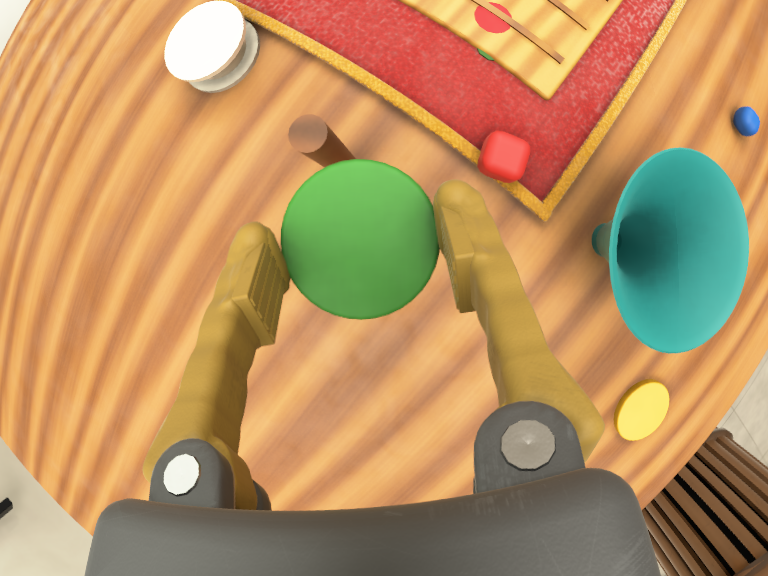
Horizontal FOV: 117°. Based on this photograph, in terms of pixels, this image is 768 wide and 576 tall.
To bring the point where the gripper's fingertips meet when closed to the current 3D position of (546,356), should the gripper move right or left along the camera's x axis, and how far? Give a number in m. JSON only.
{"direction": "right", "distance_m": 0.042}

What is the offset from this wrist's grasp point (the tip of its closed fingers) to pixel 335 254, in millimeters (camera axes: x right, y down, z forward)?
(-8, 6, 2)

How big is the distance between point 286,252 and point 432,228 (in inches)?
2.15

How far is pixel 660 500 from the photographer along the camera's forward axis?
1.562 feet

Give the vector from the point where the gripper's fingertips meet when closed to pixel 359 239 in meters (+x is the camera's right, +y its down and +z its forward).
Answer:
(0.001, 0.001, 0.000)

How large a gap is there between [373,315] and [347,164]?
0.056m

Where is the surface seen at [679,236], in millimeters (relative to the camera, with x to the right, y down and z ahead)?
(192, -33, 190)

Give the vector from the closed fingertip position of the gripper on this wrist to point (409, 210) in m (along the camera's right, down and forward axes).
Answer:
(0.019, -0.009, -0.002)

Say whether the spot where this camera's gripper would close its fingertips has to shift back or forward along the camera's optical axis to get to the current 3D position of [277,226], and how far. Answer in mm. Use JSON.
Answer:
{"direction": "forward", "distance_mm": 130}

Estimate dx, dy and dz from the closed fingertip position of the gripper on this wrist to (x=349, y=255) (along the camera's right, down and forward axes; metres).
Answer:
(-0.003, 0.007, 0.002)

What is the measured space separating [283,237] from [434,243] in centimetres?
5.6

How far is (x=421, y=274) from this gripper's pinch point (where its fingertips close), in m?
0.027

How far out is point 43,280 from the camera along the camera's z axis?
0.948ft

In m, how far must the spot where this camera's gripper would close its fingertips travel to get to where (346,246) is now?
0.005

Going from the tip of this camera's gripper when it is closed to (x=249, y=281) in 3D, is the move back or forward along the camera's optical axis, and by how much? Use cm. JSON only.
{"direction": "back", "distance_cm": 2.7}

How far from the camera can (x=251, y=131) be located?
252 mm

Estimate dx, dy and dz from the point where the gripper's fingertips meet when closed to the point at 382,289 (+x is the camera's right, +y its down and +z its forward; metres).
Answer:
(0.009, 0.019, 0.003)

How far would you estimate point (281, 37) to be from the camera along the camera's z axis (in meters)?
0.237

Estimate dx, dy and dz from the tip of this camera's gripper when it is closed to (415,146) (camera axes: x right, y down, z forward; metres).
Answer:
(0.032, -0.080, 0.114)

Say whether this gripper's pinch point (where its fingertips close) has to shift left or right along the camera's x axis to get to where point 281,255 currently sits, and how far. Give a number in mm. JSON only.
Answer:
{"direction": "left", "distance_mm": 28}
